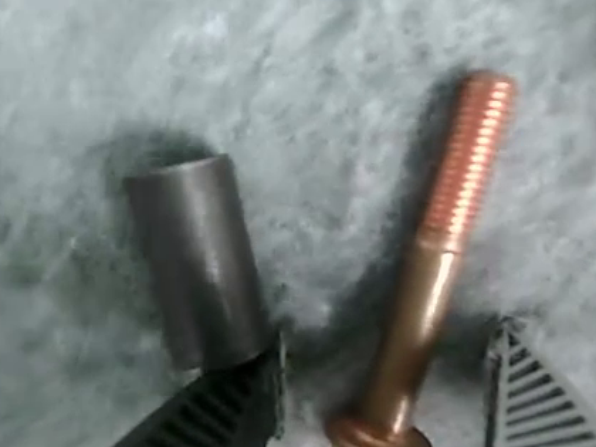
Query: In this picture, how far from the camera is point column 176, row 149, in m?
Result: 0.113 meters
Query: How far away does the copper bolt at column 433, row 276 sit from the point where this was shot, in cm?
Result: 11.0 centimeters
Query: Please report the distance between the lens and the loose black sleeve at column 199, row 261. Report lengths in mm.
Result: 106 millimeters
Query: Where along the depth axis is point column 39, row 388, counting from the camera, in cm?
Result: 12.5 centimeters
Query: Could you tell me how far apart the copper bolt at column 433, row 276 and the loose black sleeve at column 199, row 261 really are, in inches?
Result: 1.6 inches
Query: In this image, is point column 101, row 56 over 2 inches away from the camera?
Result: yes
